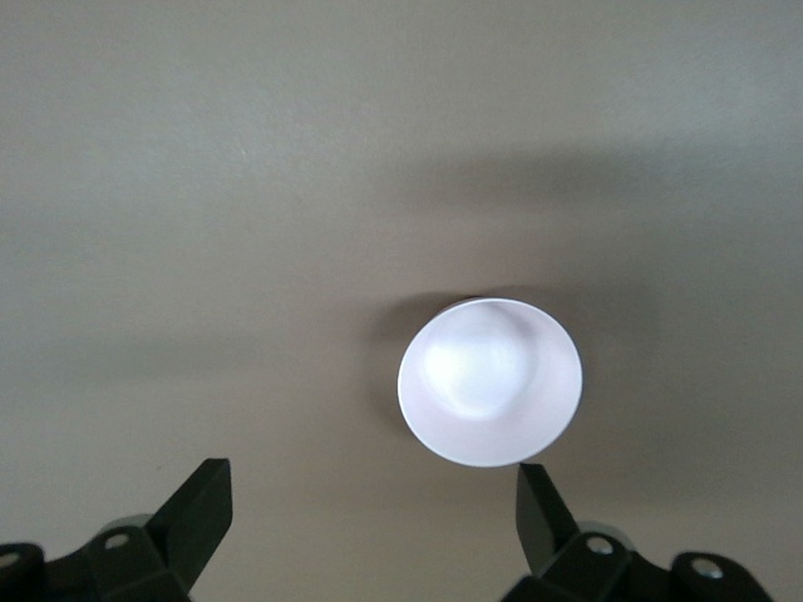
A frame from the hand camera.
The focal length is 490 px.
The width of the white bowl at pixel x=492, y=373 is 0.122 metres.
